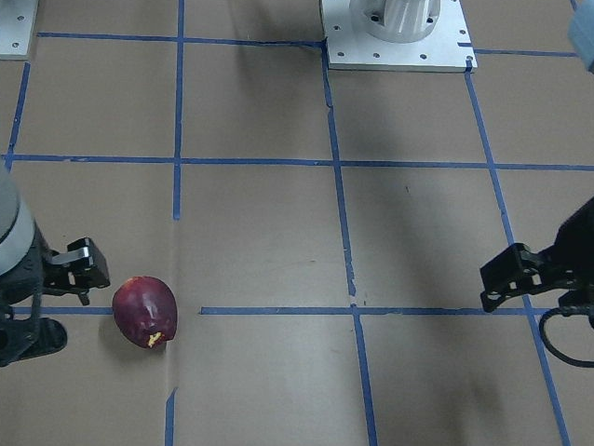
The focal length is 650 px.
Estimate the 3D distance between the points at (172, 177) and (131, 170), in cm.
6.1
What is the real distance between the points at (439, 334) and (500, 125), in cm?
38.3
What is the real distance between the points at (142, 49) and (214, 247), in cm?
38.7
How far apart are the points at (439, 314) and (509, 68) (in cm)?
48.1
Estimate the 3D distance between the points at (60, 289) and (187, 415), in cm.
30.0
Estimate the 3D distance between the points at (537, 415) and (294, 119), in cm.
53.4
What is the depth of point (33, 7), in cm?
110.0
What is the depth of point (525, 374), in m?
0.832
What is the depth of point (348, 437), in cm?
77.8
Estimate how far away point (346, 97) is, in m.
1.043
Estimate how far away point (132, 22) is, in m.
1.102
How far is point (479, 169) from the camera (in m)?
0.989
